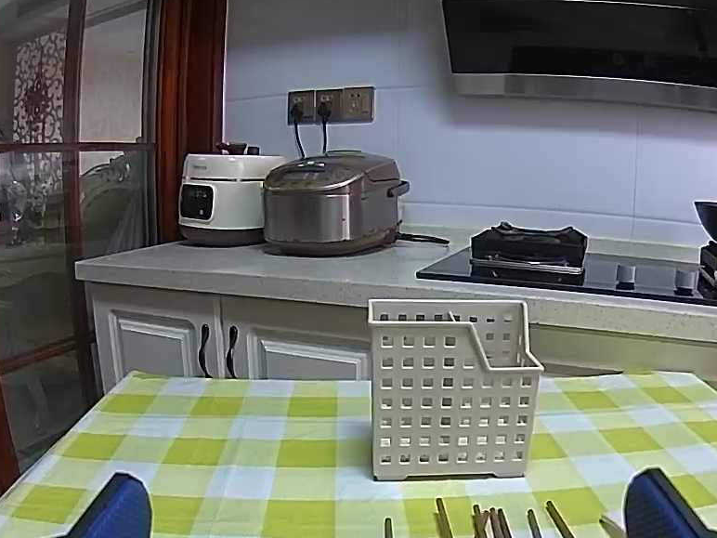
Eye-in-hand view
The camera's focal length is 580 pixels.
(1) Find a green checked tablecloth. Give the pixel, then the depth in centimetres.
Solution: (225,487), 48 cm
